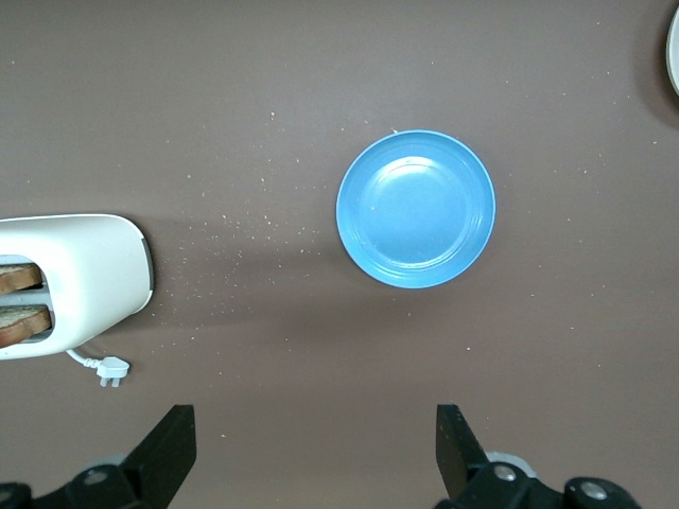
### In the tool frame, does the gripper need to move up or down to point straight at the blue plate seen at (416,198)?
To aim directly at the blue plate seen at (416,198), the end effector must shift, in its own frame, up.

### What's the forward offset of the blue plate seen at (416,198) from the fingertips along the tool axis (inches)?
The blue plate seen at (416,198) is 14.8 in ahead.

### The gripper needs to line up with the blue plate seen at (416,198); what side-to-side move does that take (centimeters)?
Around 10.3 cm to the right.

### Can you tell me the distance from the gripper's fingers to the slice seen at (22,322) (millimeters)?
Roughly 351 mm.

